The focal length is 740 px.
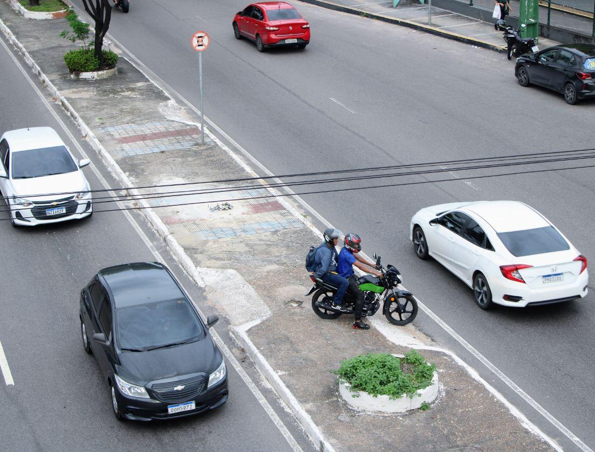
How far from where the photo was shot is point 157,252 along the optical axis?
15.1 metres

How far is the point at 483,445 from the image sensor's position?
30.3 feet

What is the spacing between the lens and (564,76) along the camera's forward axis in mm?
23047

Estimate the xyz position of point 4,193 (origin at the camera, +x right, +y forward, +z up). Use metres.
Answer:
(-6.63, 16.75, 0.74)

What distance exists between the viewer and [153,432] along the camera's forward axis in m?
9.72

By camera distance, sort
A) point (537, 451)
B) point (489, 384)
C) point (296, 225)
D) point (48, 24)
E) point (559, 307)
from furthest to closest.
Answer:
1. point (48, 24)
2. point (296, 225)
3. point (559, 307)
4. point (489, 384)
5. point (537, 451)

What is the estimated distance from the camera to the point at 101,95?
976 inches

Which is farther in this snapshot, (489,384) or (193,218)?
(193,218)

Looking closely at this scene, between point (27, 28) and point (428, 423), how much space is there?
2978cm

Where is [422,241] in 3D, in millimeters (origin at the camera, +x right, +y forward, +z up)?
(2473, 14695, -311)

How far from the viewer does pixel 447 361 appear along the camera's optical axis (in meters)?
11.2

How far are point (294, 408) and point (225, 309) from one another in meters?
3.30

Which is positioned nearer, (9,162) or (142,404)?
(142,404)

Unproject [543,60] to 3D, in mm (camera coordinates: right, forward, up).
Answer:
(7958, 23953, 5358)

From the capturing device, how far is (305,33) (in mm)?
29000

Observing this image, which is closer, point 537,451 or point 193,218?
point 537,451

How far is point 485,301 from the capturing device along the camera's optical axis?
1280cm

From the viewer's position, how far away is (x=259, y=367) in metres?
11.2

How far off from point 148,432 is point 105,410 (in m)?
0.83

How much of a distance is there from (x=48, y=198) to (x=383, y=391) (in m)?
9.37

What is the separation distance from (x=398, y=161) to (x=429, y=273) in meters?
5.50

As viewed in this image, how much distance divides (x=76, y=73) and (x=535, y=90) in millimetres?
15894

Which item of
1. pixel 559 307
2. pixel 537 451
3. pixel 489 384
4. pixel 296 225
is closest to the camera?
pixel 537 451
